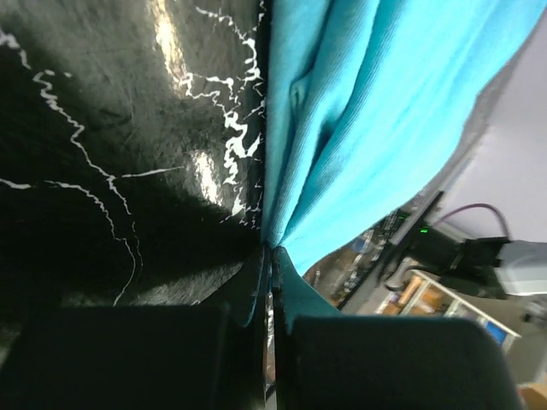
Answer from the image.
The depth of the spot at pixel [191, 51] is 73 mm.
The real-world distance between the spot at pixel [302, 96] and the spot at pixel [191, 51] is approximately 36 mm.
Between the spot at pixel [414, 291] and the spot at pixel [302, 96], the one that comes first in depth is the spot at pixel [302, 96].
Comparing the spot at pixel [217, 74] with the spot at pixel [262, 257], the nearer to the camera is the spot at pixel [217, 74].
